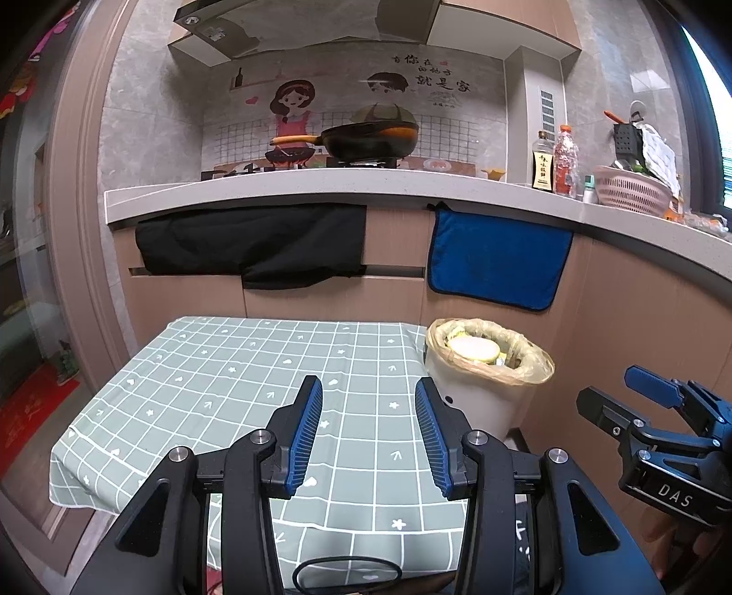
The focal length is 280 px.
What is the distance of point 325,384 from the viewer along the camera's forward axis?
1.451ft

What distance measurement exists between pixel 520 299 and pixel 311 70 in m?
1.20

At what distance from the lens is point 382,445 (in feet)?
1.08

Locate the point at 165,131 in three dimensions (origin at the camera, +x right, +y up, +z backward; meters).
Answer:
(-0.785, 0.692, -0.719)

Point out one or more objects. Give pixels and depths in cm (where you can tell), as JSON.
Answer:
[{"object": "kitchen counter", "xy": [320, 183], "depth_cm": 53.2}, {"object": "green checked tablecloth", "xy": [237, 380], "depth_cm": 43.0}, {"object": "white trash bin", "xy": [476, 403], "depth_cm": 46.1}, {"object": "black pan", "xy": [366, 137], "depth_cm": 67.4}, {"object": "pink basket", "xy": [631, 188]}, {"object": "black cloth", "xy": [255, 247], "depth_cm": 59.2}]

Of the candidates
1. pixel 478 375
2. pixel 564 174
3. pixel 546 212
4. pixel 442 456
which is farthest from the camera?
pixel 564 174

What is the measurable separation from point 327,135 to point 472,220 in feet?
1.58

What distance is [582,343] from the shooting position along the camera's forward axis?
0.56 metres

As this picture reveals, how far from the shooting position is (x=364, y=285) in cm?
64.0

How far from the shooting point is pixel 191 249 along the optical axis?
602 millimetres

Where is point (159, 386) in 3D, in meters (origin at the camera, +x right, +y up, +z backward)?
(-0.362, -0.136, -0.381)

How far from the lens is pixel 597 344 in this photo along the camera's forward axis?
19.45 inches

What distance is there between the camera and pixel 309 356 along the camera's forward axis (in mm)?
521

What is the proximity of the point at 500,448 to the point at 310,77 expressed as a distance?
133.8cm

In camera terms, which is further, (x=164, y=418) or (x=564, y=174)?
(x=564, y=174)

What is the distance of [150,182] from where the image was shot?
0.73 m

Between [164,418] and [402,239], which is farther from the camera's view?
[402,239]

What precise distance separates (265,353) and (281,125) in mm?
996
